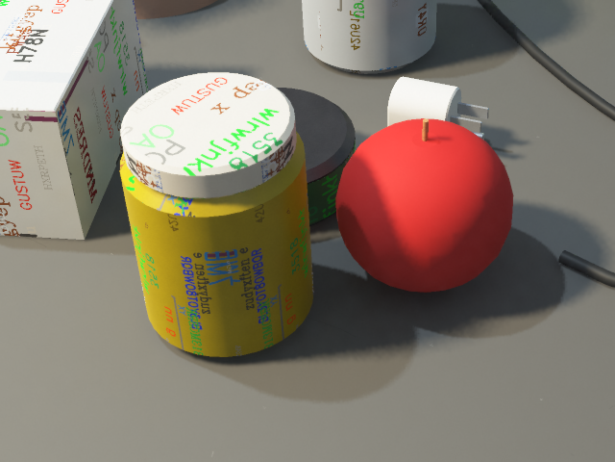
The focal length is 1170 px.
How far is the jar at (x=218, y=213) from me, looking through this camera (mm)? Just the number.
459
Depth estimate for the surface at (x=3, y=301), please. Use mm. Just the number.
552
Let me know the depth of the surface at (x=201, y=163). Use mm. Just the number.
452
The surface at (x=578, y=21) or the surface at (x=315, y=153), which one's closer?
surface at (x=315, y=153)
If I'm looking through this camera, how far away is the surface at (x=489, y=159) (mm)? Just the number.
512
The surface at (x=324, y=224) — depth (mm)? Just the number.
583
What's the range from the camera to the surface at (x=4, y=417) (mm)? Just the number.
498
Give the 3D distance separating the surface at (x=578, y=21) and the jar at (x=218, y=213). Use mm. Just the number.
348
